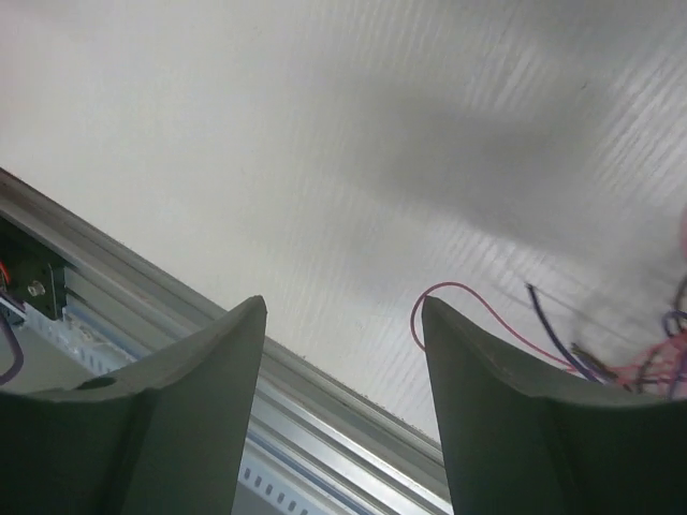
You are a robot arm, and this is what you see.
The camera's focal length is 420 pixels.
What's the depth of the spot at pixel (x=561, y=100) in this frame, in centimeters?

Around 15.5 centimeters

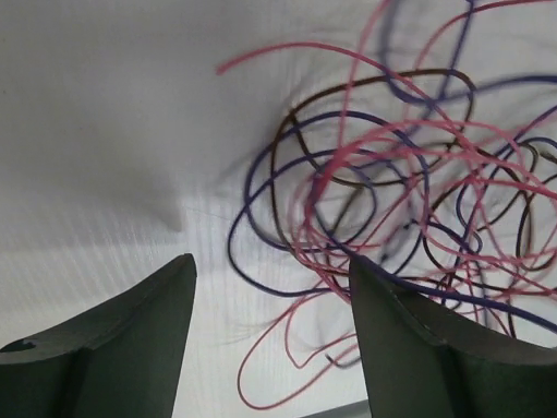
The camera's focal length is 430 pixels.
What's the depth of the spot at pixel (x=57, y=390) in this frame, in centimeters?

Around 5.5 centimeters

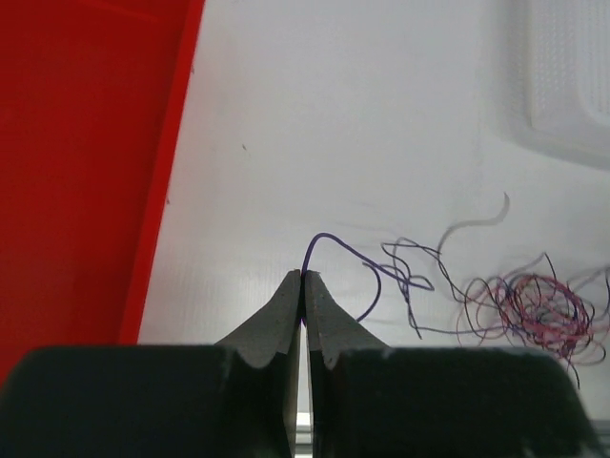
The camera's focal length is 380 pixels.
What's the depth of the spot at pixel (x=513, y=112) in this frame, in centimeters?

Around 49.7 centimeters

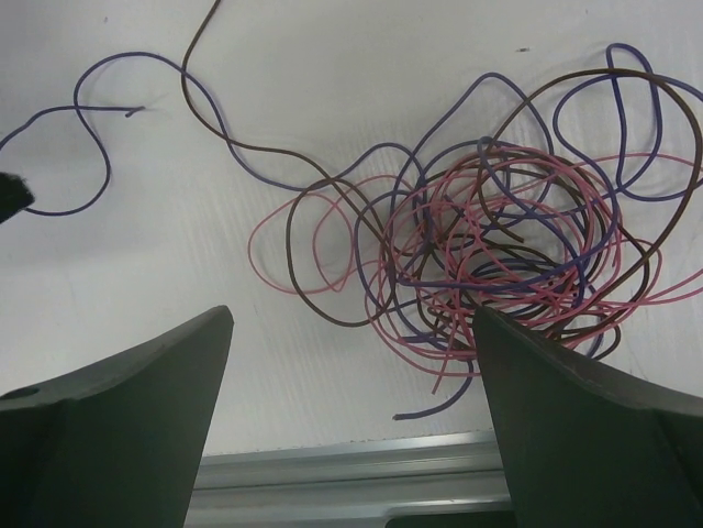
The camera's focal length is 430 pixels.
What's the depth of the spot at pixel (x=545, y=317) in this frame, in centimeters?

Around 19.9 centimeters

